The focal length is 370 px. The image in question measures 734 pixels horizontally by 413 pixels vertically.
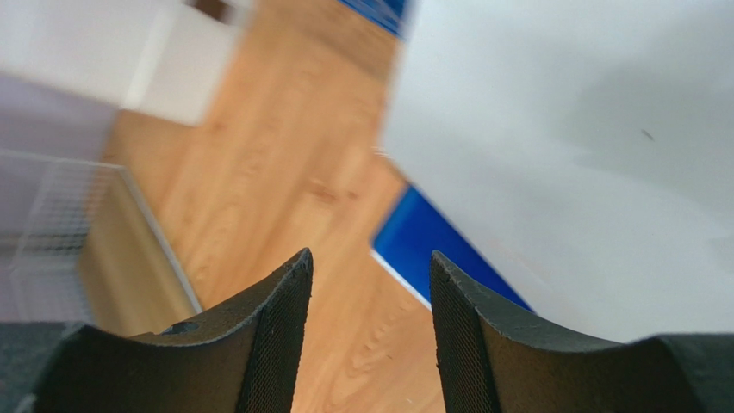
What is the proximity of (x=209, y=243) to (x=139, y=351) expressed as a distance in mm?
403

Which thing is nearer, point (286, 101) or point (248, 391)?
point (248, 391)

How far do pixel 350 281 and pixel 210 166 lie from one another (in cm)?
23.0

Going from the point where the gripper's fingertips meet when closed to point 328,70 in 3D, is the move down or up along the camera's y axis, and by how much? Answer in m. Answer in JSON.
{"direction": "up", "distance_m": 0.145}

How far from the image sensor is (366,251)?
30.0cm

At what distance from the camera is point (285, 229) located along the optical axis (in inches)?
13.84

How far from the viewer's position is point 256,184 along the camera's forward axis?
14.91 inches

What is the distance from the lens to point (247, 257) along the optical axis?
1.238 ft

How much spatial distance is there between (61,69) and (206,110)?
5.36 inches

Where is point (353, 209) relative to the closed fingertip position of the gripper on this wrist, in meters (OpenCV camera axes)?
(-0.015, -0.019, 0.161)

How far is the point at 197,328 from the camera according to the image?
7.1cm

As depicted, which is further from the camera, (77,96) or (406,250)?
(77,96)

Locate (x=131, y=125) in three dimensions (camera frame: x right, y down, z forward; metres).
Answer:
(-0.351, -0.124, 0.534)

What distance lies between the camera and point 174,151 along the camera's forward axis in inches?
18.35

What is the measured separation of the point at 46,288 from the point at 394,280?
1.800 feet

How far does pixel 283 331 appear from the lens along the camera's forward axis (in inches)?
3.86

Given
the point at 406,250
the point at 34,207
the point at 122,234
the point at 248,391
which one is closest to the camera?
the point at 248,391

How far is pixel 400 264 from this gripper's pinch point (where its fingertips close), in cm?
13.7

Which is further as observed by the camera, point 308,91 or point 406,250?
point 308,91

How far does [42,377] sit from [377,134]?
0.930 feet

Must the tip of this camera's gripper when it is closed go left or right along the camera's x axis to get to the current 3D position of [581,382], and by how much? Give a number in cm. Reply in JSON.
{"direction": "right", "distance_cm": 2.7}

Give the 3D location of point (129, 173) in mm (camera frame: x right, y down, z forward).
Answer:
(-345, -53, 523)

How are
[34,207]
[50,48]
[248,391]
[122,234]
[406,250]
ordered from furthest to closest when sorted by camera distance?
[34,207] → [122,234] → [50,48] → [406,250] → [248,391]

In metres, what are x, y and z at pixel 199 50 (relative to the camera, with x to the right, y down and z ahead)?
(-0.184, -0.169, 0.390)

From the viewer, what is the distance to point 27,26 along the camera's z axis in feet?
0.960

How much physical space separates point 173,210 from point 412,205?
0.329 meters

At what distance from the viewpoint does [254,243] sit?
373 mm
